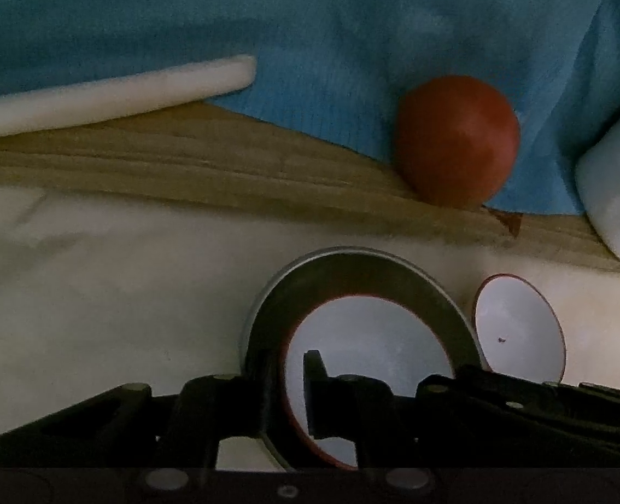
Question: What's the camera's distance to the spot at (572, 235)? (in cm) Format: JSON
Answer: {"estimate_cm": 24.5}

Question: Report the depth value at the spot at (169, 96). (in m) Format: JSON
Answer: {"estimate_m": 0.172}

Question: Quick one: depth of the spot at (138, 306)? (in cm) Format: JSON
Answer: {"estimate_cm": 18.2}

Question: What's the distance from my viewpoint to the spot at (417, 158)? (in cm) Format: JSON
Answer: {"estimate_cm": 17.9}

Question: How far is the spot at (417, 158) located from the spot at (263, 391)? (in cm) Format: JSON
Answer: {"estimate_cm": 12.3}

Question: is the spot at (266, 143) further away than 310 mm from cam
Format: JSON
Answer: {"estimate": false}

